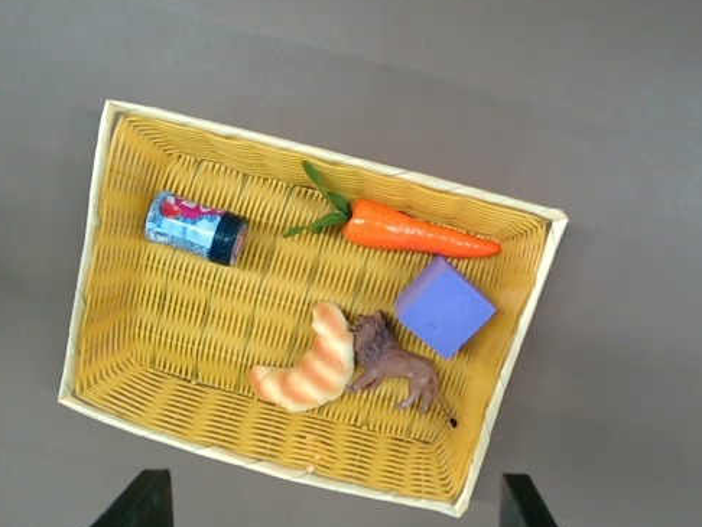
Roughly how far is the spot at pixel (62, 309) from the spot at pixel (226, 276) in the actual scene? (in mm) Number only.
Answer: 172
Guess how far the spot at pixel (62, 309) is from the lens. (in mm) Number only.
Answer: 567
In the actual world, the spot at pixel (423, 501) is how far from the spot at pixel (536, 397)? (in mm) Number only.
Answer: 150
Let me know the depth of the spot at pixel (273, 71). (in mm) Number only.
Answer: 514
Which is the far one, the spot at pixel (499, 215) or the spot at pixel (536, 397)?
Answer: spot at pixel (536, 397)
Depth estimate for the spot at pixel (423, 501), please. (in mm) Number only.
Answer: 496
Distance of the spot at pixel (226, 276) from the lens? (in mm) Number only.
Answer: 543
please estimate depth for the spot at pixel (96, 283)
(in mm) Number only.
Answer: 508
